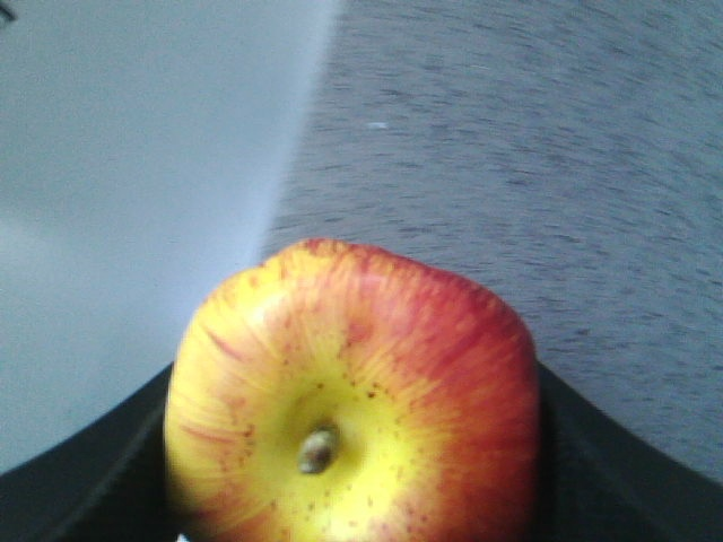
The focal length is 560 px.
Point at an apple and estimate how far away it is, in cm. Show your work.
Position in the image: (355, 395)
Edge pixels: (170, 390), (538, 390)
Size in the image = 538 - 170 = 368 px
Physical size ≈ 5.8 cm
Distance from the camera = focal length * physical size / size in the image = 560 * 5.8 / 368 = 8.8 cm
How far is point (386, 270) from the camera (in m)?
0.09
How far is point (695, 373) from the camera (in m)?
0.23
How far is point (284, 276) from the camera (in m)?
0.09
